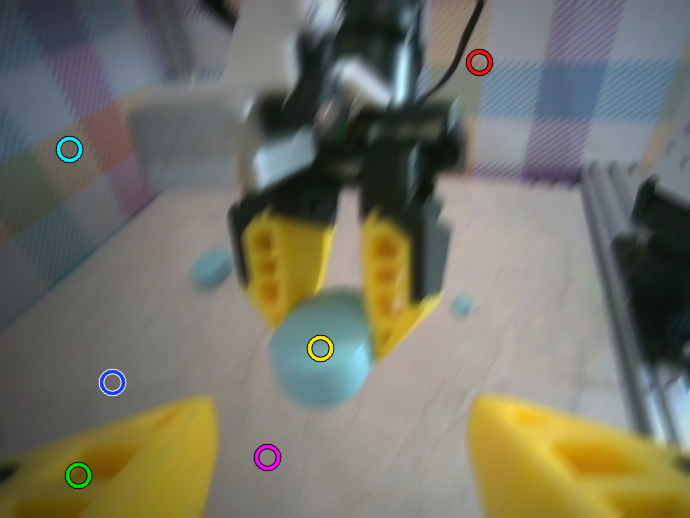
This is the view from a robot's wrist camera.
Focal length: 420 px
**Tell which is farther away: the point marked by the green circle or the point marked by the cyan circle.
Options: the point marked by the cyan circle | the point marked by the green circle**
the point marked by the cyan circle

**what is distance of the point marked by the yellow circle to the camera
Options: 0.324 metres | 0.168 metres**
0.168 metres

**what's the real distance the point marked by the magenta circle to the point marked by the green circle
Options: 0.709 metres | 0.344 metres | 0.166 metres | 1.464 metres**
0.344 metres

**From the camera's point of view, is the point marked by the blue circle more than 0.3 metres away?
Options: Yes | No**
Yes

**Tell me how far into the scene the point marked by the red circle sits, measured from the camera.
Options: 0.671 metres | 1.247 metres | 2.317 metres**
0.671 metres

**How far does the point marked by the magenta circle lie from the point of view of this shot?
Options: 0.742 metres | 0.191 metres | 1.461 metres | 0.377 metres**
0.377 metres

